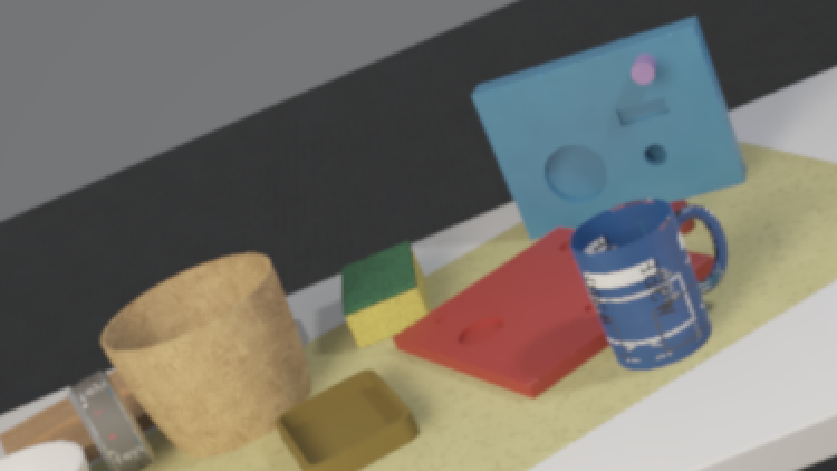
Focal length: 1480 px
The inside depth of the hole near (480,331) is 6 millimetres.
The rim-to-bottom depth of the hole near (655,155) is 20 millimetres.
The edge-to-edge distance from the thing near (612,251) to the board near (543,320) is 5 millimetres.
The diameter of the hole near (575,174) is 54 millimetres.
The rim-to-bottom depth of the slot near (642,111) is 6 millimetres.
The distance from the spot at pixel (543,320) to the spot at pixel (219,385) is 250 millimetres.
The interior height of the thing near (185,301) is 101 millimetres.
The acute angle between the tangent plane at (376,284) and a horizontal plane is 1°.
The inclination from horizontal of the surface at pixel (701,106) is 90°.
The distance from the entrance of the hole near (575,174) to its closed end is 12 millimetres.
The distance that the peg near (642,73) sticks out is 20 millimetres.
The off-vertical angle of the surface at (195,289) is 2°.
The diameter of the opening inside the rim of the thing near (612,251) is 71 millimetres.
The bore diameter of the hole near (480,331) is 38 millimetres.
